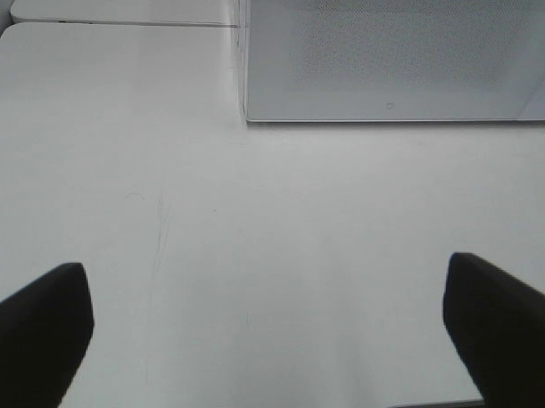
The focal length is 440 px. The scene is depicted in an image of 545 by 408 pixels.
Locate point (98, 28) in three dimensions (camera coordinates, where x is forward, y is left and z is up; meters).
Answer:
(0.669, 0.267, 0.271)

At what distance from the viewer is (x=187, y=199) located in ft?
1.546

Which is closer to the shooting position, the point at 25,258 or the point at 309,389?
the point at 309,389

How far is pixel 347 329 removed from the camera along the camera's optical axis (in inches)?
15.44

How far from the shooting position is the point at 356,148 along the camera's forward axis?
53.4 cm

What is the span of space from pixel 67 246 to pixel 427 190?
1.253ft

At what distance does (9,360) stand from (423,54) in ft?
1.590

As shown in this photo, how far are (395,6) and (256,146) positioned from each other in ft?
0.697

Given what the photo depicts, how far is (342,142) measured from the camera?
21.23 inches

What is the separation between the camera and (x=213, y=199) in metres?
0.473

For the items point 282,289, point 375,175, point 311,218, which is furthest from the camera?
point 375,175

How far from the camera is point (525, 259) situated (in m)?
0.447

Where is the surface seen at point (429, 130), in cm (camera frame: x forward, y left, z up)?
(56.0, -20.0, 9.4)

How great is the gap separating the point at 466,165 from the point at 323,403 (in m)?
0.326

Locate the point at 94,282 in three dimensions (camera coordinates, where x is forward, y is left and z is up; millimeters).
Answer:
(406, 162, -71)

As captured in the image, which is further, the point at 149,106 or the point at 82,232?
the point at 149,106

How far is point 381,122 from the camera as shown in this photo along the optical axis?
565 mm

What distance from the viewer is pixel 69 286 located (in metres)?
0.109

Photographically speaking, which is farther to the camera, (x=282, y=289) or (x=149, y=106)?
(x=149, y=106)

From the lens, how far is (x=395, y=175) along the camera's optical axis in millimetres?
508

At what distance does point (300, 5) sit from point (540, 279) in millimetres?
352

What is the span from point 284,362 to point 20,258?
261mm

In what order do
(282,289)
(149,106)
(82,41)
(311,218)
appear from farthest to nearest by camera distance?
1. (82,41)
2. (149,106)
3. (311,218)
4. (282,289)
